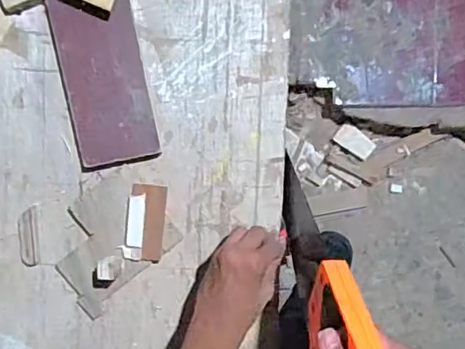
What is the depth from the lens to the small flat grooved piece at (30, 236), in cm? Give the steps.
Opposite edges: (26, 208), (31, 267)
Physical size across the view ≈ 7.0 cm
Size in pixels = √((31 − 26)² + (267 − 208)²) = 59 px
Focal length ≈ 530 px
Depth = focal length × physical size ÷ size in pixels = 530 × 7.0 ÷ 59 = 62.9 cm
